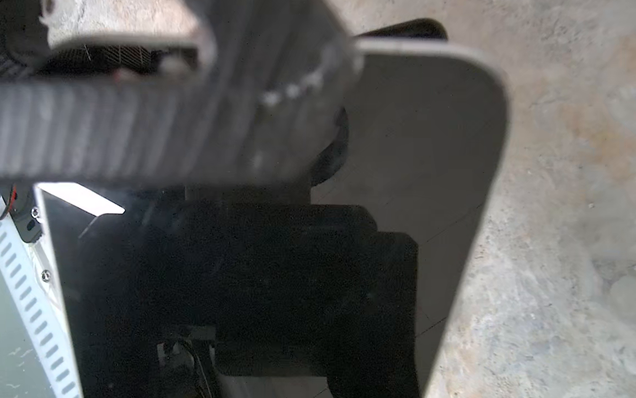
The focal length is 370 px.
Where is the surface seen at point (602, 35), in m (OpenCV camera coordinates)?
(0.123, -0.067, 0.211)

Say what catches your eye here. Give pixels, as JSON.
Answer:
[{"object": "dark glass-faced phone", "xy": [429, 165]}]

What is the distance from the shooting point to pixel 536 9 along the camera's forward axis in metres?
0.218

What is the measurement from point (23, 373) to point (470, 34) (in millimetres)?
401

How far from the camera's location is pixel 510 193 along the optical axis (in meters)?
0.213

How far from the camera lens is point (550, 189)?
210 mm

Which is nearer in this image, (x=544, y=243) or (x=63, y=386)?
(x=544, y=243)

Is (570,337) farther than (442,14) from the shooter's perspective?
No

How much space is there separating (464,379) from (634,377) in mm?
67

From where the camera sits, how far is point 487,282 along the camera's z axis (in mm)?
211

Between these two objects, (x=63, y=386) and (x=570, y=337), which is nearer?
(x=570, y=337)

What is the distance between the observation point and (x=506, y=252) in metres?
0.211

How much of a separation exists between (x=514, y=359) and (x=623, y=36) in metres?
0.146

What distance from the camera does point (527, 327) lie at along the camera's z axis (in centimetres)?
20.6

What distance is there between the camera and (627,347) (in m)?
0.199

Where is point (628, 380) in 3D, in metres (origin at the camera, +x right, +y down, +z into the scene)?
(0.138, 0.079, 0.197)

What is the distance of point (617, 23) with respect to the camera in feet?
0.691

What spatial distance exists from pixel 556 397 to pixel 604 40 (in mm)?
157
